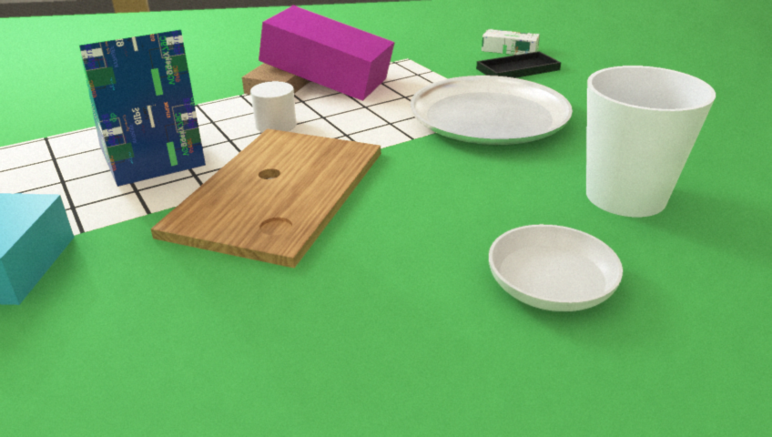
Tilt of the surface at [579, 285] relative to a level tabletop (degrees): 0°
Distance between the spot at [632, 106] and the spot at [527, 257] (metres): 0.129 meters
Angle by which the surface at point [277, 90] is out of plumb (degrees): 90°
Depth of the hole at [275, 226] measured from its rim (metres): 0.003 meters
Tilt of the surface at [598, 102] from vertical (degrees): 8°
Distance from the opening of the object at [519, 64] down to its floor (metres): 0.008 meters
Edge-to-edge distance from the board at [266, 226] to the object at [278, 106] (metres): 0.007 meters
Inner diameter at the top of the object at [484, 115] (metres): 0.157 meters
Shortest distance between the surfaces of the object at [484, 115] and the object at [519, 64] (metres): 0.030 meters
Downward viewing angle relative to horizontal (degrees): 33°
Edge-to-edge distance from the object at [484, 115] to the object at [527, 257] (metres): 0.144 meters
